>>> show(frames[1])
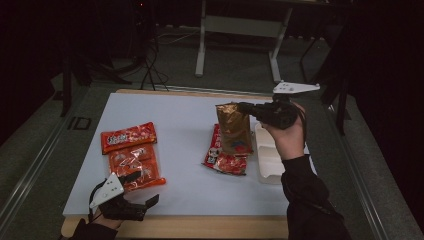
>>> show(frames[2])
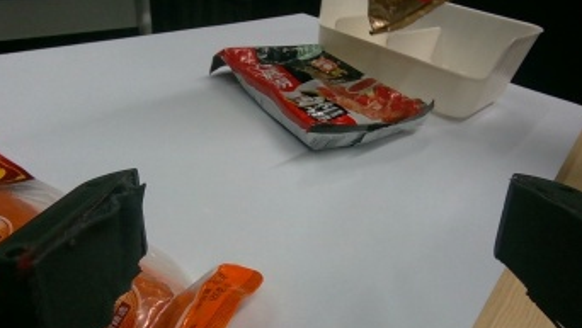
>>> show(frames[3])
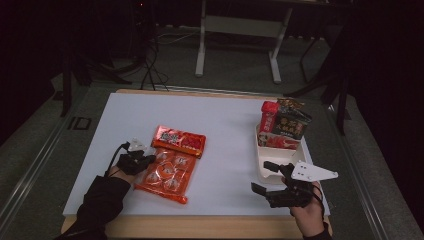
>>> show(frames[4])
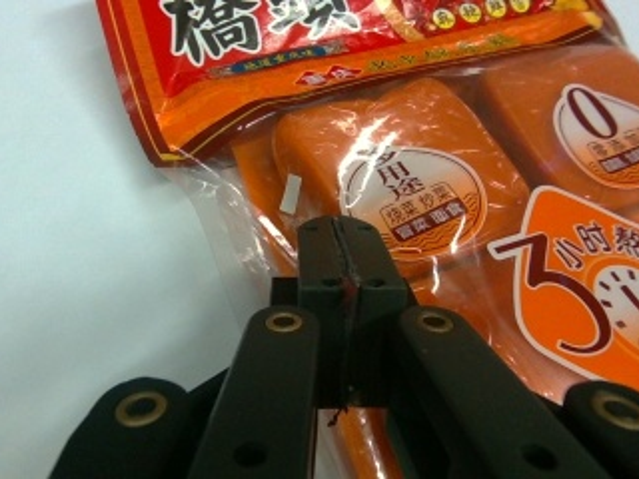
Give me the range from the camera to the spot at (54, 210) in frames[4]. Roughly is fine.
Maybe 12 centimeters.
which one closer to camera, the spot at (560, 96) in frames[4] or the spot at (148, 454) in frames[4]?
The spot at (148, 454) in frames[4] is the nearer one.
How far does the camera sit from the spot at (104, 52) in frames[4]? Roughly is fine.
I'd estimate 15 centimeters.
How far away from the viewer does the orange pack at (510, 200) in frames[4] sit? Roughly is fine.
11 centimeters, roughly.
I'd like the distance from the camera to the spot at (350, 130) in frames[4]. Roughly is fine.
It's roughly 12 centimeters from the lens.
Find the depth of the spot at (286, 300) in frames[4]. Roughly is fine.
Estimated at 8 centimeters.
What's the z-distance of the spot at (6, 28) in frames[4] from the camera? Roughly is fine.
Roughly 15 centimeters.
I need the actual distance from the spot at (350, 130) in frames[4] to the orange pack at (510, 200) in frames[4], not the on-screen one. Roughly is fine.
It comes to 4 centimeters.
